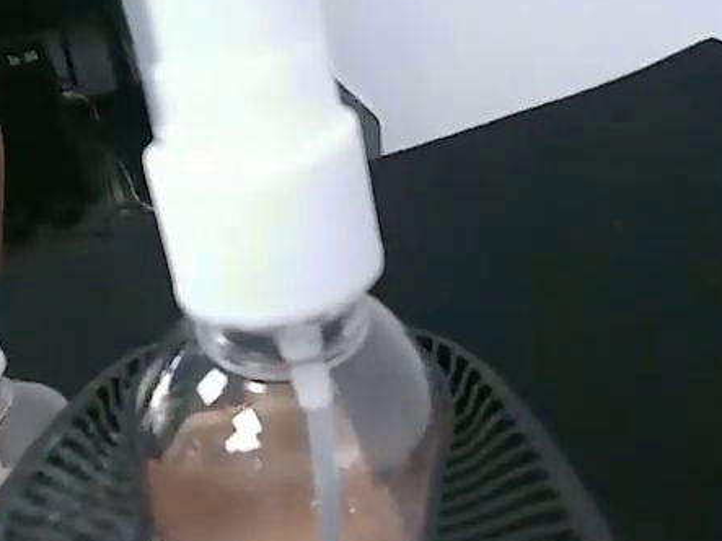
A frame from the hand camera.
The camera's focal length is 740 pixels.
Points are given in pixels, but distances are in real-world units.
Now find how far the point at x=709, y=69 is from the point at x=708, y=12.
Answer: 4 centimeters
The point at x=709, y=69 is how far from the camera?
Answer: 45 centimeters
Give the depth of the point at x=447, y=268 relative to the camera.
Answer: 35 centimeters
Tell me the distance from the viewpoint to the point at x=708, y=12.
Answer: 47 centimeters
